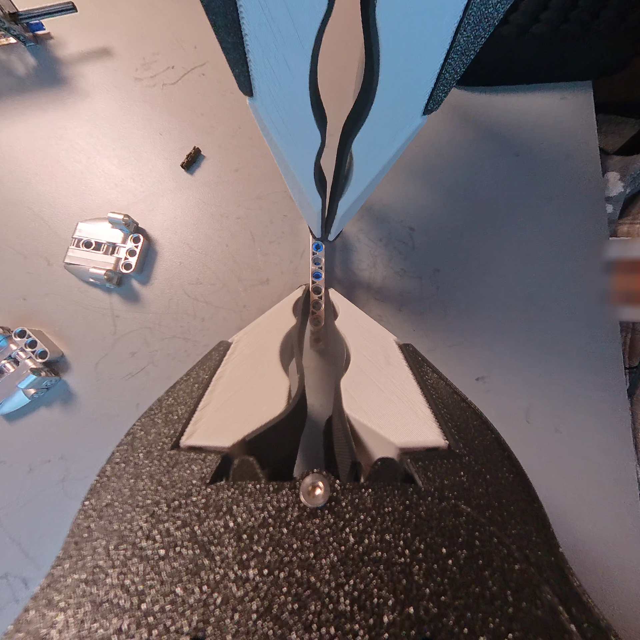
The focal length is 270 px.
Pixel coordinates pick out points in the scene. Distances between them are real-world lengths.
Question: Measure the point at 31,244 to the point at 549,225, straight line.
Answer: 319 mm.

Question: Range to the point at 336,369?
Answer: 153 mm.

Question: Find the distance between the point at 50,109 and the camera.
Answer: 169 mm.

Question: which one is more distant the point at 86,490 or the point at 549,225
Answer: The point at 549,225.

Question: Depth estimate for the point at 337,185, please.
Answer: 114 mm.

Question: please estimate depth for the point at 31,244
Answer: 154 mm.

